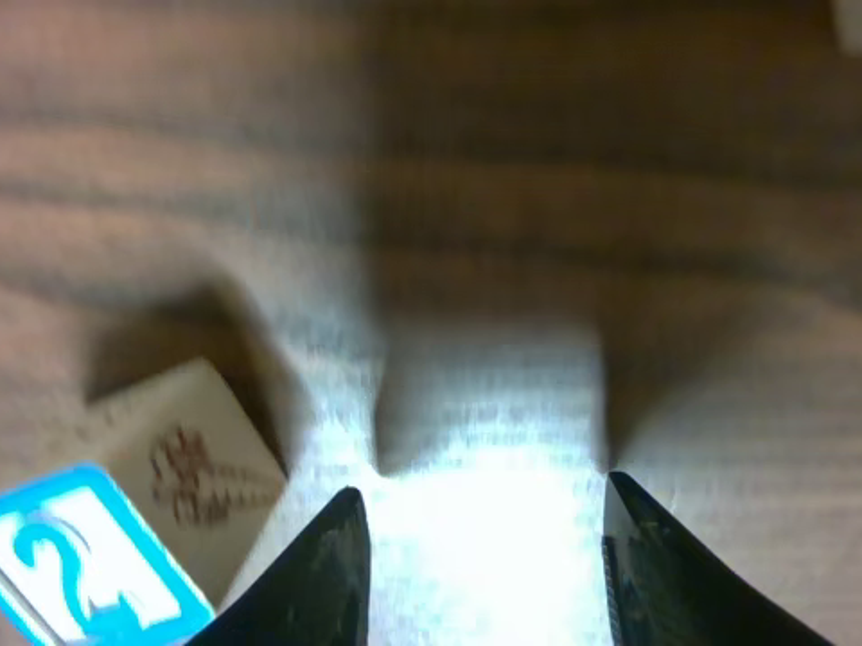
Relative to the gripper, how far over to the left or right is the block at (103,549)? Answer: Left by 0.050 meters
